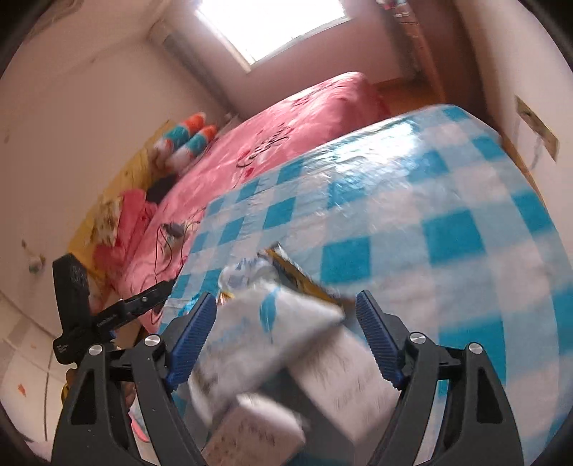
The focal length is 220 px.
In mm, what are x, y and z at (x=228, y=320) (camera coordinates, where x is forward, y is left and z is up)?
(177, 52, -73)

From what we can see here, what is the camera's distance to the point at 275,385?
0.480 ft

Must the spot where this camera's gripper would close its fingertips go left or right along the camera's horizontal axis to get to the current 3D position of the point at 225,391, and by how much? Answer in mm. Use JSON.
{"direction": "left", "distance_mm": 51}

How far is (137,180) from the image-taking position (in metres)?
1.850

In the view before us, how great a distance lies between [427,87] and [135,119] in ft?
10.104

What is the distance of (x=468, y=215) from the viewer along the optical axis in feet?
0.534

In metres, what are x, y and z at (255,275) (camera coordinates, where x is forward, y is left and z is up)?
(0.257, 0.039, -0.045)

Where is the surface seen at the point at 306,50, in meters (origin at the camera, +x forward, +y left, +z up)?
(1.743, -0.199, 2.020)

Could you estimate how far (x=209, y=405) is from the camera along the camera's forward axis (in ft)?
0.447

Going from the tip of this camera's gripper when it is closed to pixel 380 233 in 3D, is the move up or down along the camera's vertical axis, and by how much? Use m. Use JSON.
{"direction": "up", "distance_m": 0.041}

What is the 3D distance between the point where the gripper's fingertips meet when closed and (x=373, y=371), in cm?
7.7

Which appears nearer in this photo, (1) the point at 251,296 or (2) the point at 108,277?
(1) the point at 251,296

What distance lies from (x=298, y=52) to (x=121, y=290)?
2.736 metres

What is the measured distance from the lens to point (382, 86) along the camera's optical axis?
180.0cm

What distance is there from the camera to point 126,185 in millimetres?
1761

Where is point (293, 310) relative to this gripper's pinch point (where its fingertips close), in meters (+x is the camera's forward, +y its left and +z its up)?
(0.037, -0.003, -0.021)

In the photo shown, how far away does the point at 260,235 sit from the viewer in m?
0.347

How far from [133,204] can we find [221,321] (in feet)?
5.812

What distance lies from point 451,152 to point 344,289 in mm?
225

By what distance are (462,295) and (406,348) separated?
0.116 metres

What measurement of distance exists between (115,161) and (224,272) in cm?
237.9

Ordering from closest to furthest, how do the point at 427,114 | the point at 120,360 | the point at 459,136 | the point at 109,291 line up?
the point at 120,360 → the point at 459,136 → the point at 427,114 → the point at 109,291

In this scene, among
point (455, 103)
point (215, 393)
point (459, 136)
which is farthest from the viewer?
point (455, 103)

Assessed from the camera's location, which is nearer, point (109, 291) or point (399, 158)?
point (399, 158)

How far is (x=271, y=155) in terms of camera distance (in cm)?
77.7

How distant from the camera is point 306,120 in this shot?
0.827m

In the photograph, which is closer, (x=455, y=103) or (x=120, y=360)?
(x=120, y=360)
